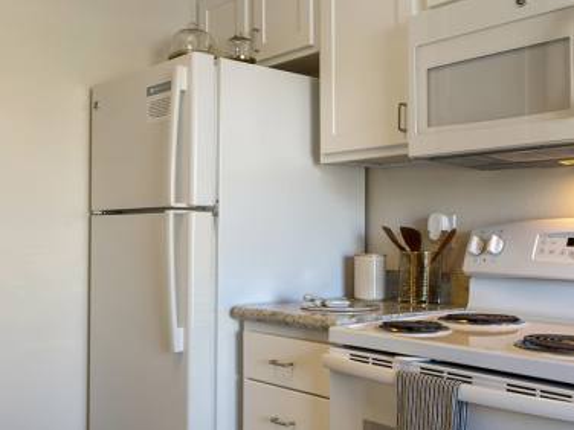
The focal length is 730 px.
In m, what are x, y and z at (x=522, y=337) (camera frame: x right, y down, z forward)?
(0.55, 0.29, 1.67)

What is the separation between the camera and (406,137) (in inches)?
87.1

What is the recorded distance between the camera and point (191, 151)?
231cm

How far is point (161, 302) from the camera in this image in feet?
7.82

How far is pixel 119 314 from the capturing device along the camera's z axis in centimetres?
264

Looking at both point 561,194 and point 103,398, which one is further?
point 103,398

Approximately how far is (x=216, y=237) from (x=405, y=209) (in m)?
0.72

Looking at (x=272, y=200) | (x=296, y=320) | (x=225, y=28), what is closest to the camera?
(x=296, y=320)

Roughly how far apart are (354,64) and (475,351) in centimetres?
119

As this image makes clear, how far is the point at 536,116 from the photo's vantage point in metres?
1.81

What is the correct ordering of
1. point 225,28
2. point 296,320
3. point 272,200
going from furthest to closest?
point 225,28 → point 272,200 → point 296,320

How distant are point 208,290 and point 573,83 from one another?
1255mm

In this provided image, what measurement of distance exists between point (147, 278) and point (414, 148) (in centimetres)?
101

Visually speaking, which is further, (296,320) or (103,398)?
(103,398)

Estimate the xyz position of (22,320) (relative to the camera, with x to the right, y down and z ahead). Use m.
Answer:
(-0.98, 0.40, 2.72)

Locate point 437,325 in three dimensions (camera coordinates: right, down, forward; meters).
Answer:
(0.40, 0.29, 1.88)

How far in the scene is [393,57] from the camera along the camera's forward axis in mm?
2271

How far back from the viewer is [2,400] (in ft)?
8.76

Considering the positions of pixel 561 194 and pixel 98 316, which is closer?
pixel 561 194

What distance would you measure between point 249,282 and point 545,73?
1.15 meters

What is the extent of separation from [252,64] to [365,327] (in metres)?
1.07

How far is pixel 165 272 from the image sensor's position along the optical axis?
233cm

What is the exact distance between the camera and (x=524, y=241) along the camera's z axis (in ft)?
6.98
